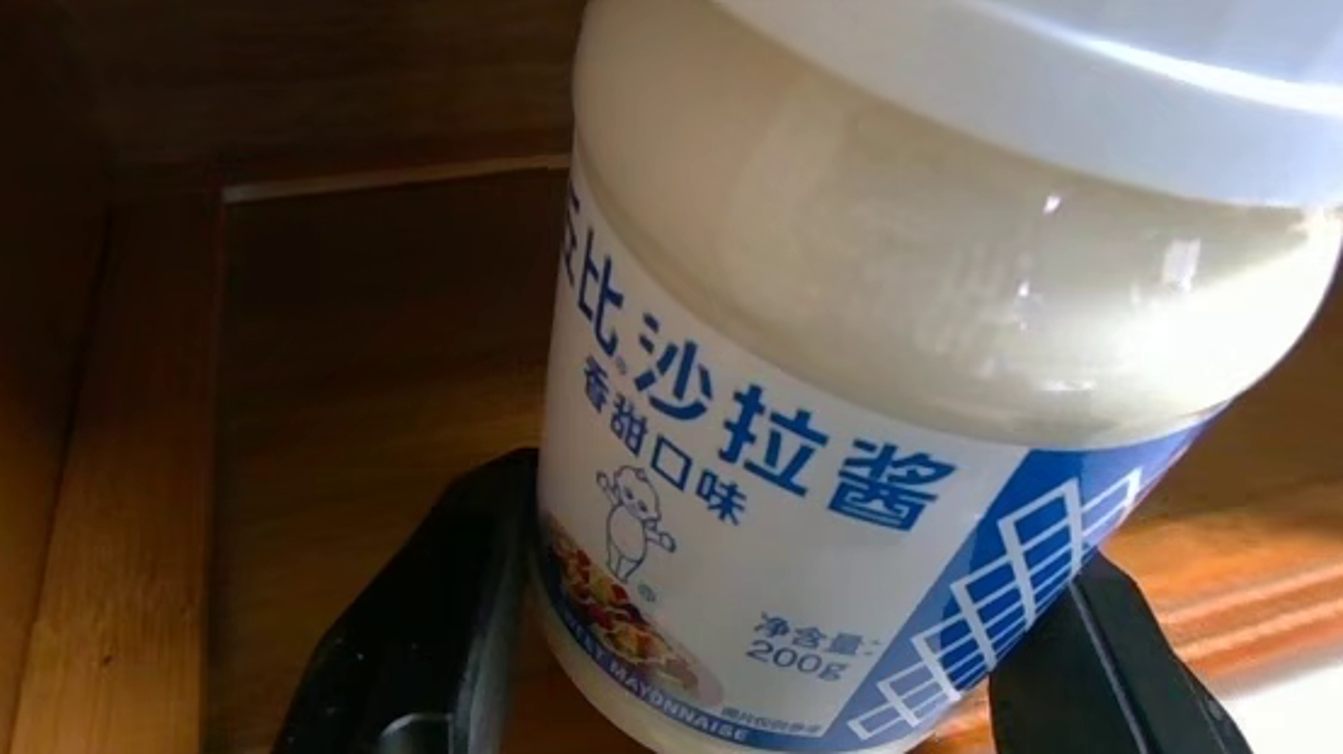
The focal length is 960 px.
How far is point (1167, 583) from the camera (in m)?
0.149
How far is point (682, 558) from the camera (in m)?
0.074
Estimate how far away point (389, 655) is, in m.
0.072
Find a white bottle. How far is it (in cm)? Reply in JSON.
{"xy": [980, 149], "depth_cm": 5.3}
